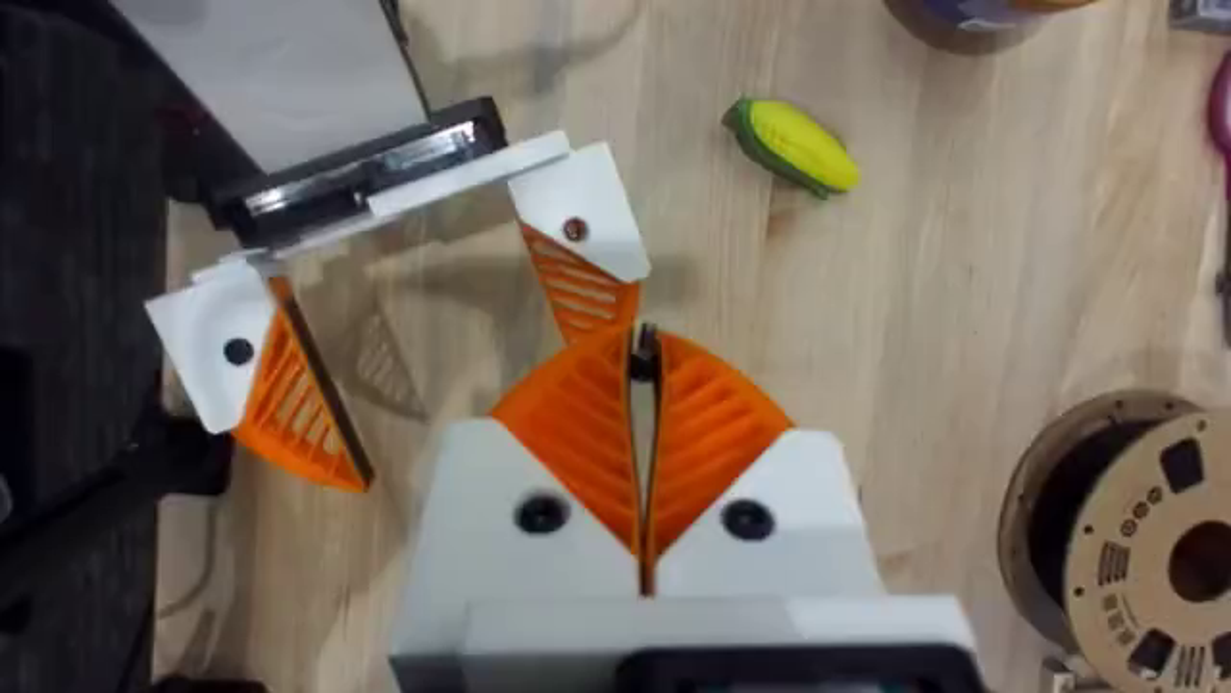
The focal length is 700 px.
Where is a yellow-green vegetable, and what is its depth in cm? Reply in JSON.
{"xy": [783, 141], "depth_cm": 41.9}
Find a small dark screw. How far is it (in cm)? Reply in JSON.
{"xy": [574, 228], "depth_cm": 26.7}
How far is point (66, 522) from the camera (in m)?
0.303
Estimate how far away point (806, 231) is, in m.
0.459
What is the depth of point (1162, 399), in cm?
50.8
